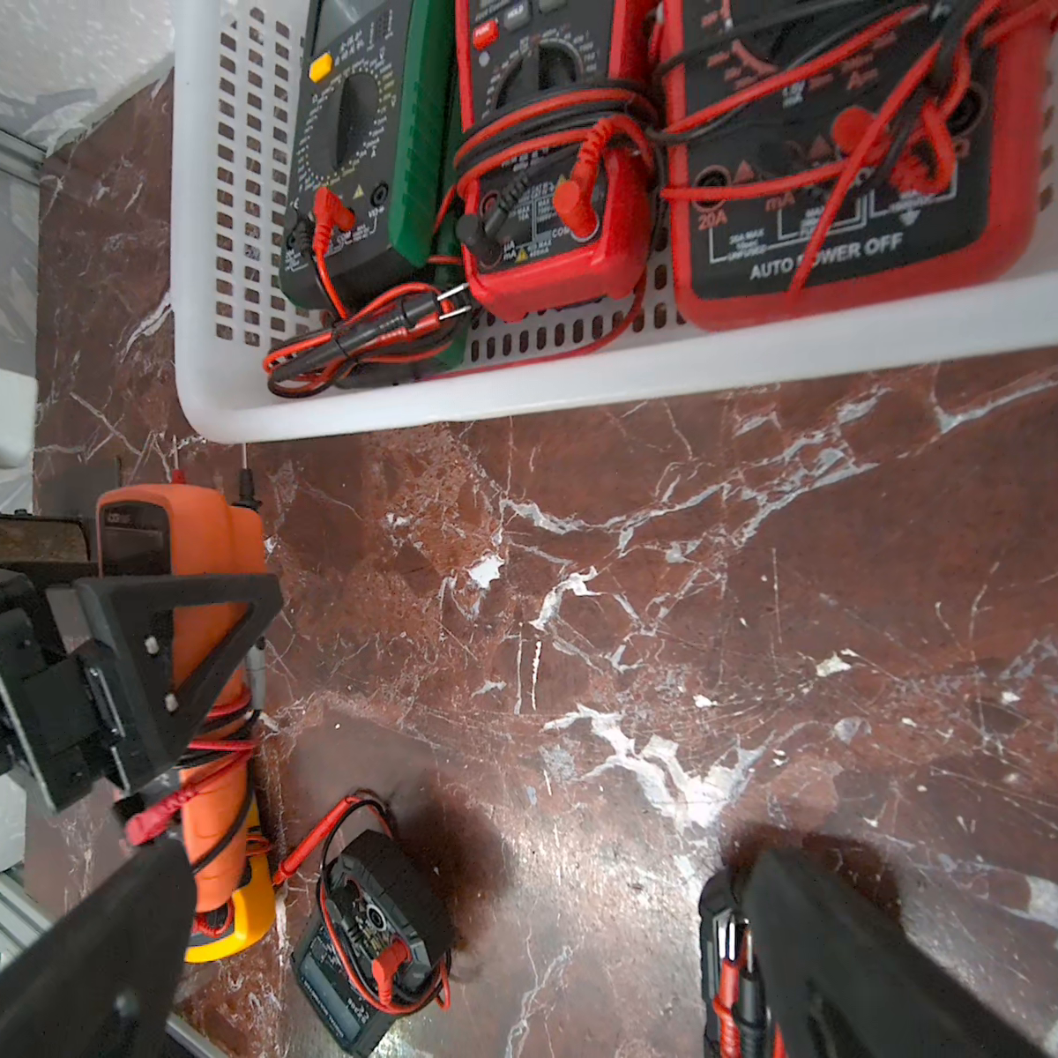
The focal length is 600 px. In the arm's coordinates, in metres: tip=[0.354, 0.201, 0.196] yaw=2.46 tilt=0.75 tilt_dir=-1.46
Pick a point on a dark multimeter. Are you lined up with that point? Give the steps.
Dark multimeter: pixel (376, 78)
Spot straight below the gripper: (716, 675)
Gap right in the picture ≈ -0.120 m
Gap up in the picture ≈ 0.240 m
Picture right, in the arm's axes = (cos(yaw), sin(yaw)) = (cos(2.46), sin(2.46)) = (-0.777, 0.630)
Picture up, in the arm's axes = (-sin(yaw), cos(yaw)) = (-0.630, -0.777)
Move = gap right · picture right + gap up · picture up = -0.120 · (-0.777, 0.630) + 0.240 · (-0.630, -0.777) = (-0.058, -0.262) m
Goal = tip + move = (0.354, 0.201) + (-0.058, -0.262) = (0.296, -0.061) m
Length of the move = √((-0.058)² + (-0.262)²) = 0.268 m
Lined up (within 0.02 m)? 0.268 ≥ 0.02, so no
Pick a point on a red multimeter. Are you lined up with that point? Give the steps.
Red multimeter: pixel (529, 46)
Spot straight below the gripper: (716, 675)
Gap right in the picture ≈ -0.055 m
Gap up in the picture ≈ 0.237 m
Picture right, in the arm's axes = (cos(yaw), sin(yaw)) = (cos(2.46), sin(2.46)) = (-0.777, 0.630)
Picture up, in the arm's axes = (-sin(yaw), cos(yaw)) = (-0.630, -0.777)
Move = gap right · picture right + gap up · picture up = -0.055 · (-0.777, 0.630) + 0.237 · (-0.630, -0.777) = (-0.107, -0.219) m
Goal = tip + move = (0.354, 0.201) + (-0.107, -0.219) = (0.247, -0.018) m
Length of the move = √((-0.107)² + (-0.219)²) = 0.244 m
Lined up (within 0.02 m)? 0.244 ≥ 0.02, so no
